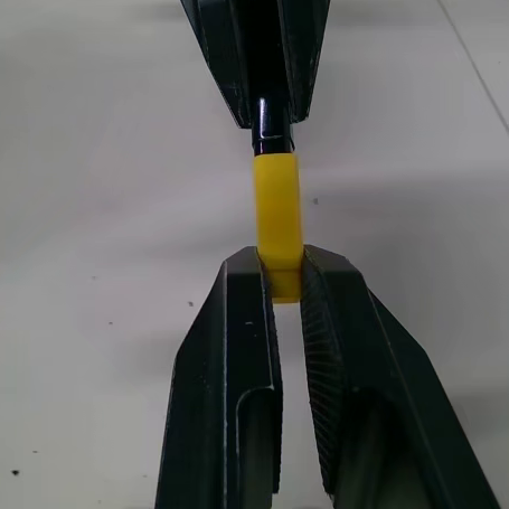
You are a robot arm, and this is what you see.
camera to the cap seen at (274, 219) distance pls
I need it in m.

Around 0.093 m.

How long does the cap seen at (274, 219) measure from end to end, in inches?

Around 1.3 in.

